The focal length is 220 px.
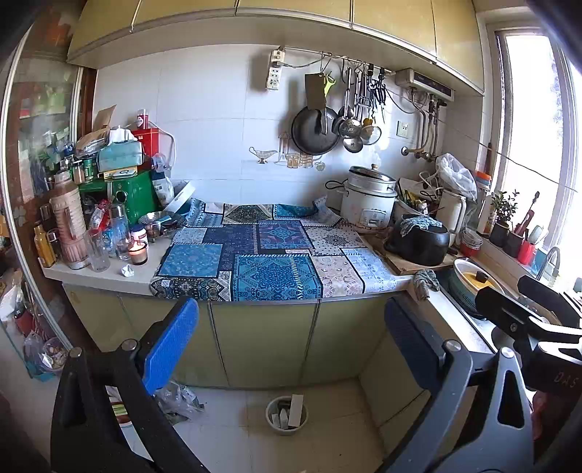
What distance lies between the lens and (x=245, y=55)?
742mm

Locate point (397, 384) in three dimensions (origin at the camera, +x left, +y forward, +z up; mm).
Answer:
(-416, 660, -589)

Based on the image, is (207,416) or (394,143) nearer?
(207,416)

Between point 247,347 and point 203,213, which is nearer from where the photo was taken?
point 247,347

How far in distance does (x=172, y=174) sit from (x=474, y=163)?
153.6cm

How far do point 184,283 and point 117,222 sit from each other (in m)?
0.32

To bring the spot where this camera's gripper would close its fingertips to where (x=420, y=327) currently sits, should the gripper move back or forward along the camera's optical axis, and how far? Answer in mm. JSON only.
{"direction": "back", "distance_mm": 51}

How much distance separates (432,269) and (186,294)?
82.7 centimetres

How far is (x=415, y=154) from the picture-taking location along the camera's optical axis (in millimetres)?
1067

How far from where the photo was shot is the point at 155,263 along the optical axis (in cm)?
62.0

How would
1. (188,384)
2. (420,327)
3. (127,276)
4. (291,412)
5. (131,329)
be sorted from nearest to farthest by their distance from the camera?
1. (420,327)
2. (127,276)
3. (131,329)
4. (291,412)
5. (188,384)

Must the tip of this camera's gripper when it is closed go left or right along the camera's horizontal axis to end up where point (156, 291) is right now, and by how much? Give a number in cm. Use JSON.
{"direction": "left", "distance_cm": 38.7}

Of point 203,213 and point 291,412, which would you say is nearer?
point 291,412

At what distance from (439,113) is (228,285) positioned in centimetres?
139.2

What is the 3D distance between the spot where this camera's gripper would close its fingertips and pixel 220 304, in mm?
557

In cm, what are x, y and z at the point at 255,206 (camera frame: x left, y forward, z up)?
(17.0, 105.0, 13.2)

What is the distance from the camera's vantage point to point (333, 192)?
1.10 m

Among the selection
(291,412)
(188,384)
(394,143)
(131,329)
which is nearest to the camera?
(131,329)

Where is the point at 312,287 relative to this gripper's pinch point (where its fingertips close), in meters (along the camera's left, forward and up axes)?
(-0.059, 0.480, -0.112)

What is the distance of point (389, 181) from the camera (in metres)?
0.85

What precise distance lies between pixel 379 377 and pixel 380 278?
0.52 m

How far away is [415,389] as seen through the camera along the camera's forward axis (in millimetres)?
551

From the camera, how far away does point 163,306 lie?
0.58m

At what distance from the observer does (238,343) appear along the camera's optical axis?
2.332ft

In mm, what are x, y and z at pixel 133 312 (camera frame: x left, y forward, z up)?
(529, 576, -260)

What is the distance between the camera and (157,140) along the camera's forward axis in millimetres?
829

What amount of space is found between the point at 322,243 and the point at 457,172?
0.70 meters
